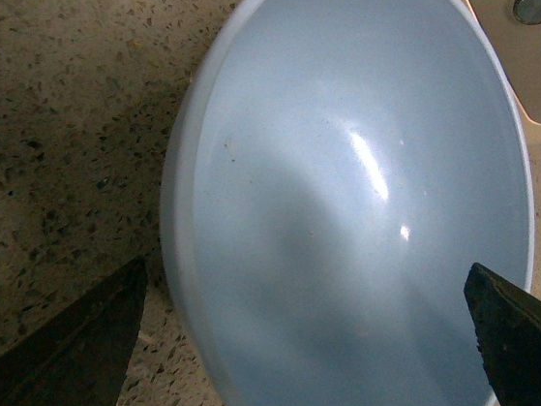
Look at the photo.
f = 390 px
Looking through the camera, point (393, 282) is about 0.159 meters away.
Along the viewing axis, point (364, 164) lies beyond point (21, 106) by 0.063 meters.
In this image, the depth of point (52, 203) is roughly 0.102 meters.
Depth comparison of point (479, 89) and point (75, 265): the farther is point (479, 89).
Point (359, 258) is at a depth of 0.163 meters.
